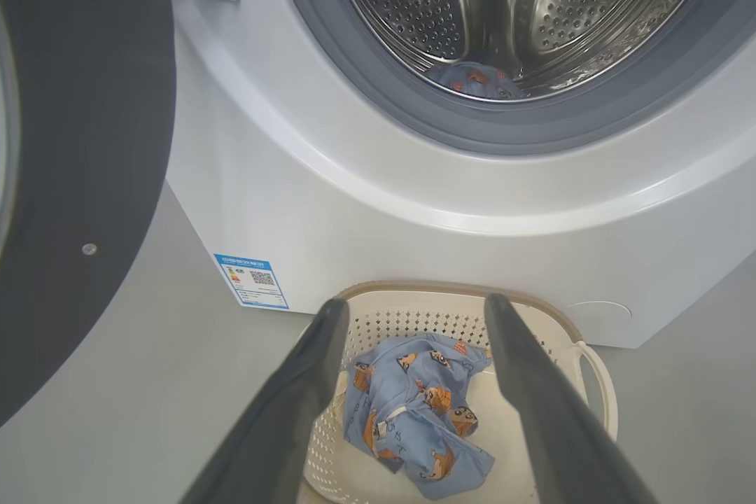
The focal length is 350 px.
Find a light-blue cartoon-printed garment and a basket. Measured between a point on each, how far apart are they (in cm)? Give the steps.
Light-blue cartoon-printed garment: at (409, 418), depth ≈ 33.8 cm
Basket: at (396, 309), depth ≈ 40.6 cm
Offset across the image ≈ 9.6 cm
Depth offset = 40.6 - 33.8 = 6.8 cm
Distance = √(offset across the image² + depth offset²) = √(9.6² + 6.8²) = 11.8 cm
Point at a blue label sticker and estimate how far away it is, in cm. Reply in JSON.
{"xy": [250, 277], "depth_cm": 41.3}
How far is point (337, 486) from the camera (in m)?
0.336
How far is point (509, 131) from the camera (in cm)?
27.1
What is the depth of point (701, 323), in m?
0.533
